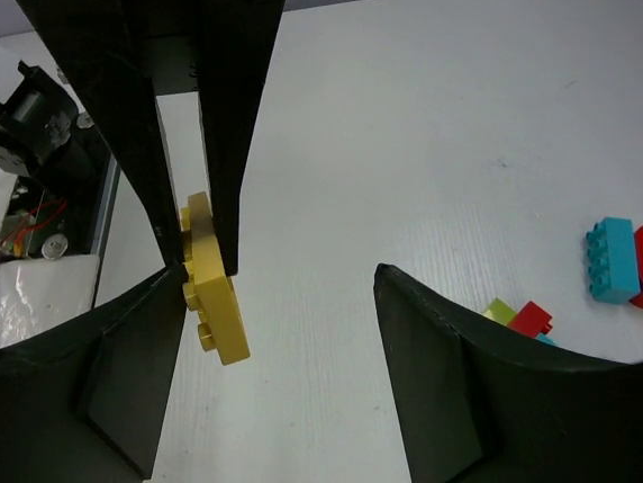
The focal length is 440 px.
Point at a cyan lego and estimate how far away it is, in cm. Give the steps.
Location: (614, 283)
Edges: (610, 217), (615, 303)
Apparent size = √((615 − 610)² + (303 − 217)²) = 86 px
Actual size ≈ 6.9 cm
Depth = focal length × actual size ÷ apparent size = 440 × 6.9 ÷ 86 = 35.3 cm
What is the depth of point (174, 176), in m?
0.495
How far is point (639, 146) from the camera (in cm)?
42.1
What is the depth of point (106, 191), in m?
0.492
